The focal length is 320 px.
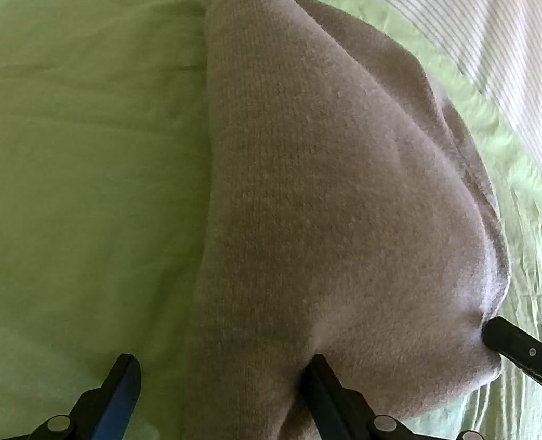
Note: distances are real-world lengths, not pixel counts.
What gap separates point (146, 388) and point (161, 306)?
34 mm

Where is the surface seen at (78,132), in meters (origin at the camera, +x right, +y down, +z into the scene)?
(-0.090, -0.047, 0.130)

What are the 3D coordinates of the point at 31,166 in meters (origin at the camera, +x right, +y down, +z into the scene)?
(-0.106, -0.030, 0.115)

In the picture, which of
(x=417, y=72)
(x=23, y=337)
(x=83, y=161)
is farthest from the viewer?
(x=417, y=72)

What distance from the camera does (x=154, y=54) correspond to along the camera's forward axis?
165 millimetres

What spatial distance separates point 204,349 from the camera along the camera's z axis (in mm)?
92

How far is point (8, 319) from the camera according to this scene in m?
0.090

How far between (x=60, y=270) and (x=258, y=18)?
0.140m

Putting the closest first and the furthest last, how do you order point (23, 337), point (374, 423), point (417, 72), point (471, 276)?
1. point (374, 423)
2. point (23, 337)
3. point (471, 276)
4. point (417, 72)

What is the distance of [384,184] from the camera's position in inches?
4.62

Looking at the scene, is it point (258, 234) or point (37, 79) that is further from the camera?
point (37, 79)

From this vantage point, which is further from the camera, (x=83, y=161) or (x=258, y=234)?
(x=83, y=161)

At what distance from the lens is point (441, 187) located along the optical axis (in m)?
0.152

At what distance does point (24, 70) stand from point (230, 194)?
5.87 inches

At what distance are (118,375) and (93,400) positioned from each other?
0.015 m

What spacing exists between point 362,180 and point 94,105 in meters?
0.131

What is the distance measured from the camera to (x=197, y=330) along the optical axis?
0.313 ft

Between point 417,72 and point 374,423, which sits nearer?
point 374,423

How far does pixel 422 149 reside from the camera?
0.155 m

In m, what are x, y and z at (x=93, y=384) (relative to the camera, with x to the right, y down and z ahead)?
(-0.066, 0.060, 0.095)

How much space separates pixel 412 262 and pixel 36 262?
154 mm

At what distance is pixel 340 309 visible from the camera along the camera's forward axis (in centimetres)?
10.4

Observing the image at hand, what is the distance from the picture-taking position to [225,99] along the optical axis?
0.380 feet
